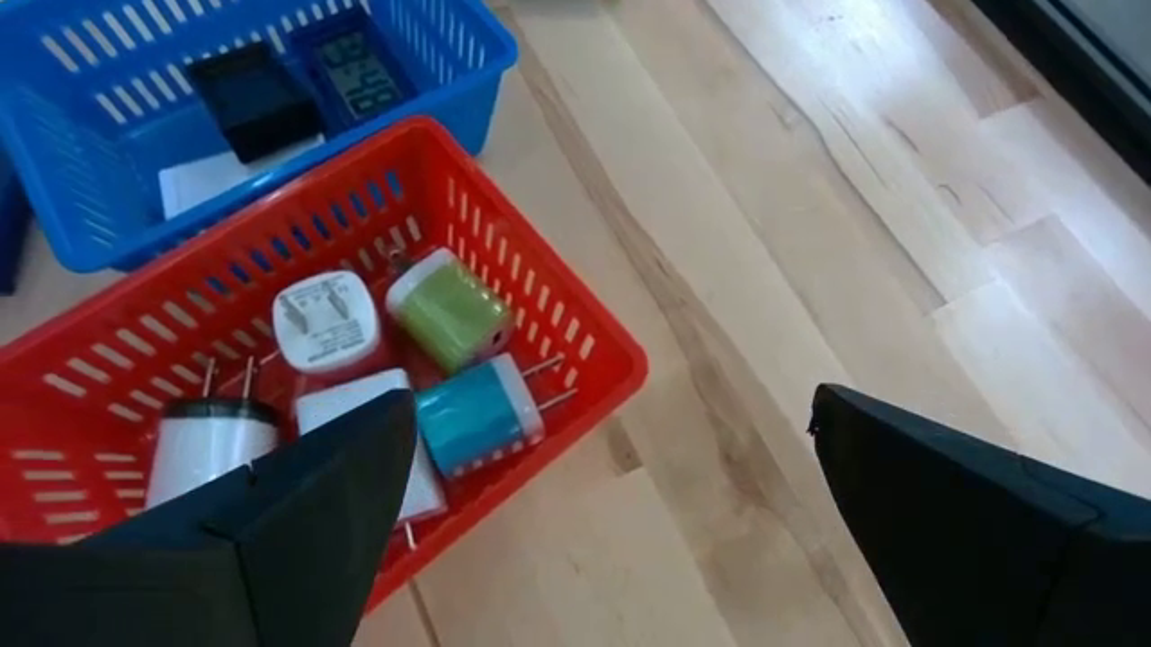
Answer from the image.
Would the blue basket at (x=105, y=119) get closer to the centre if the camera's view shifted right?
no
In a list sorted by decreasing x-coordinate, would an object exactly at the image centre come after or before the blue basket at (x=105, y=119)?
before
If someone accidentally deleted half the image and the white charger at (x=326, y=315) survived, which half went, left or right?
right
